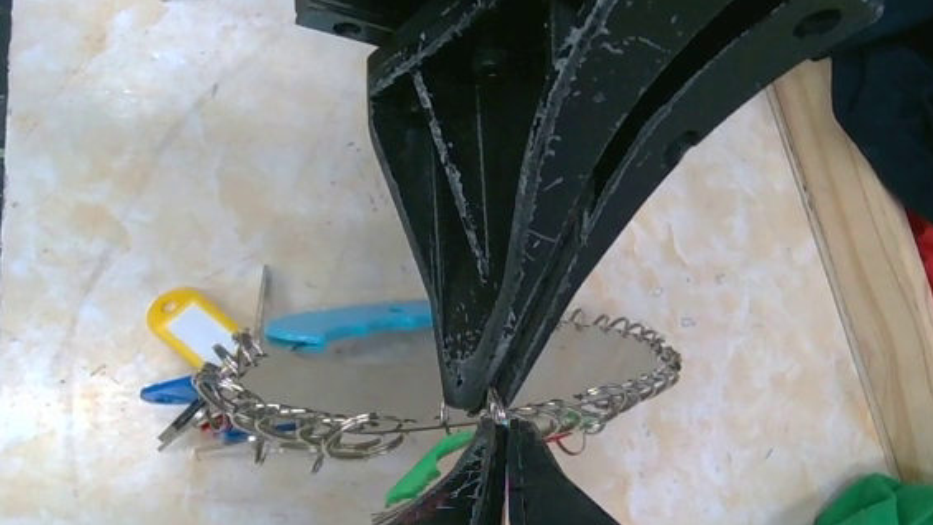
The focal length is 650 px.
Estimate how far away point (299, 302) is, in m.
0.27
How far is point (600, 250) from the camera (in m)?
0.14
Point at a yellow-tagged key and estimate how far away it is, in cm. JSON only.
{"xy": [185, 319], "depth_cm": 25.2}
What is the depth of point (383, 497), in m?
0.28
